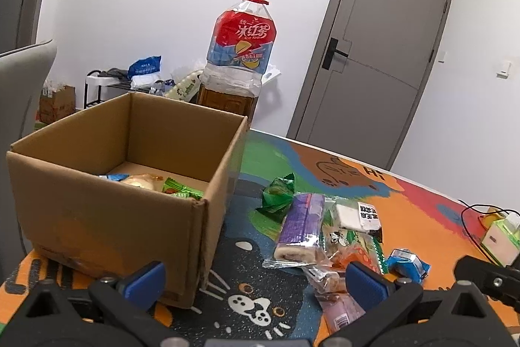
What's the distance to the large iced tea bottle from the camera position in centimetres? 43
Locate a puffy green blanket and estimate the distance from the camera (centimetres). no puffy green blanket in this image
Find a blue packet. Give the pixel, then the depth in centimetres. (x=407, y=264), 28cm
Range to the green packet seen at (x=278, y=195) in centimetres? 32
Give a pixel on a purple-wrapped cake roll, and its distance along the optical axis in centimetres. (x=302, y=225), 28cm
